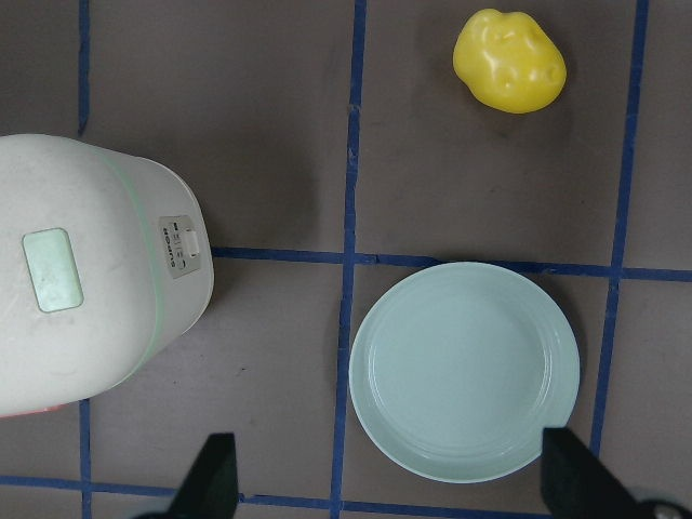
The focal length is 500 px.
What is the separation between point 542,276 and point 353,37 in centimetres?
27.2

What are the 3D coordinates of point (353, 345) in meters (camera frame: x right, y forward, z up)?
(0.000, 0.441, -0.079)

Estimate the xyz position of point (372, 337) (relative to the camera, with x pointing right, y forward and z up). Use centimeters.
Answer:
(1.8, 44.8, -7.3)

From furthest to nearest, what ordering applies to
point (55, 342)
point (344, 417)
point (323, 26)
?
point (344, 417), point (323, 26), point (55, 342)

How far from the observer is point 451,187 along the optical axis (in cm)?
44.8

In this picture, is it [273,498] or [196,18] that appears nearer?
[196,18]

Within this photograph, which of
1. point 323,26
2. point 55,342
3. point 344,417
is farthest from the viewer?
point 344,417

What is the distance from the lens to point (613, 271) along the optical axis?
1.478ft

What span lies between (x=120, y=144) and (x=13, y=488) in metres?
0.363

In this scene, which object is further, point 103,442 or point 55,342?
point 103,442

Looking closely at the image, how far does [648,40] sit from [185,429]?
1.802ft

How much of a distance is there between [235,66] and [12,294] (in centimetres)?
26.6

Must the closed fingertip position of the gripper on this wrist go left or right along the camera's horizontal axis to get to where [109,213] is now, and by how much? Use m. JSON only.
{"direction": "left", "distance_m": 0.149}

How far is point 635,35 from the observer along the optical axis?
0.427m

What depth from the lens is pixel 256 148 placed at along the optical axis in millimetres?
451

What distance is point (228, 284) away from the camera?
466mm

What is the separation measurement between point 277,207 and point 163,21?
0.192 meters

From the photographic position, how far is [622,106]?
17.07 inches

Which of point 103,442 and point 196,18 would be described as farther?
point 103,442

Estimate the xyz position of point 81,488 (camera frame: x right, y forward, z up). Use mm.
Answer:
(-270, 495, -232)

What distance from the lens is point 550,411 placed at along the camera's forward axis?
453 millimetres

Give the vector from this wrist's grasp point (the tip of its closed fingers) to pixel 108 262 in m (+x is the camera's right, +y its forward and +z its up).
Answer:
(-0.148, 0.122, 0.057)

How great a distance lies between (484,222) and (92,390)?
1.094ft

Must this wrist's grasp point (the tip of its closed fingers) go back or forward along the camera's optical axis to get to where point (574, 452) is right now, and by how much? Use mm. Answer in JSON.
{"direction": "back", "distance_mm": 29}

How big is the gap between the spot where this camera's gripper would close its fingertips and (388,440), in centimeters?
32.3

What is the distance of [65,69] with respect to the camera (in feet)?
1.477

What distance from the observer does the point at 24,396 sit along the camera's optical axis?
292 millimetres
